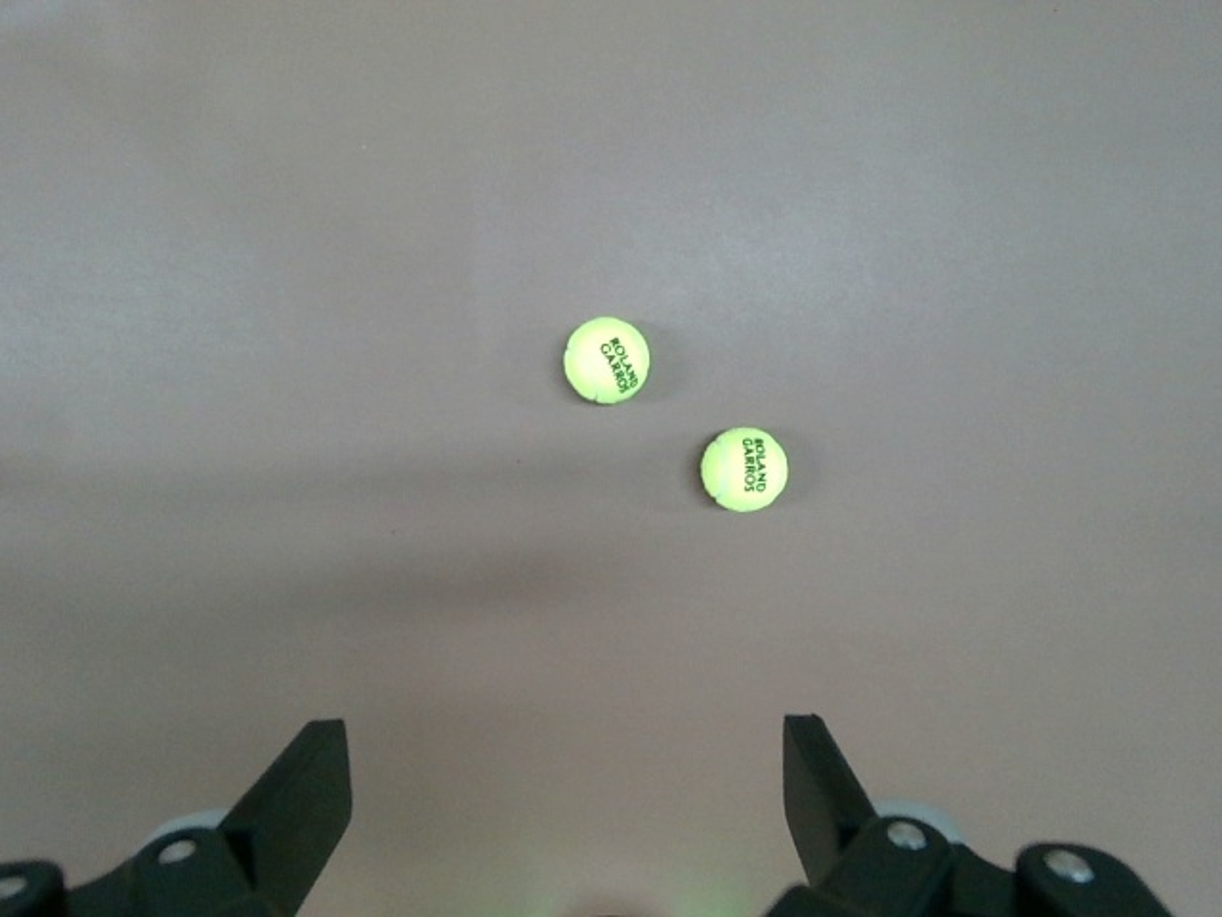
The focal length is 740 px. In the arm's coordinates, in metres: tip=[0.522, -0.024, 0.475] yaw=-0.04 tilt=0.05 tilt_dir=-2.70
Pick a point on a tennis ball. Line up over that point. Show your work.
Tennis ball: pixel (608, 352)
Where the gripper would land: (624, 452)
Offset right in the image ≈ -0.010 m
Offset up in the image ≈ 0.086 m
Image right, in the arm's axes = (cos(yaw), sin(yaw)) = (cos(-0.04), sin(-0.04)) = (0.999, -0.040)
Image up, in the arm's axes = (-sin(yaw), cos(yaw)) = (0.040, 0.999)
Move = offset right * image right + offset up * image up = -0.010 * (0.999, -0.040) + 0.086 * (0.040, 0.999) = (-0.007, 0.086) m
New position = tip + move = (0.522, -0.024) + (-0.007, 0.086) = (0.515, 0.062) m
Distance to move = sqrt((-0.007)^2 + 0.086^2) = 0.086 m
Already lined up (within 0.02 m)? 0.086 >= 0.02, so no
